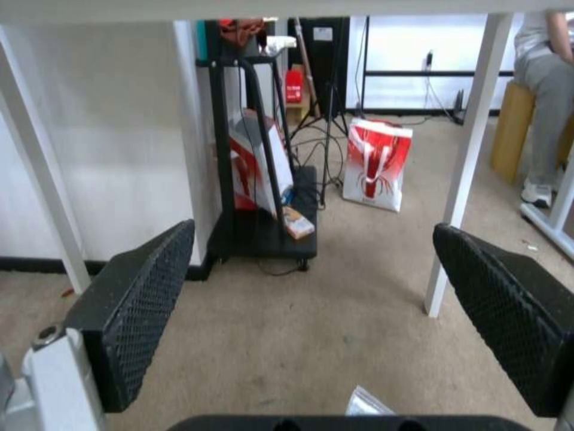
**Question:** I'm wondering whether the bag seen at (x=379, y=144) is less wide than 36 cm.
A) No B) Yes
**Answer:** B

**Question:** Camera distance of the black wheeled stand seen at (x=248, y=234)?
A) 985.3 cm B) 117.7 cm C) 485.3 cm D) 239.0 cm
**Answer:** B

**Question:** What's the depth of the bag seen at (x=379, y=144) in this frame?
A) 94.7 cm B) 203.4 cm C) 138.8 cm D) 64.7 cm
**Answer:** C

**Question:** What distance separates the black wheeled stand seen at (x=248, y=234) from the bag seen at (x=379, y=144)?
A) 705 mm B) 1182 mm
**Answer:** A

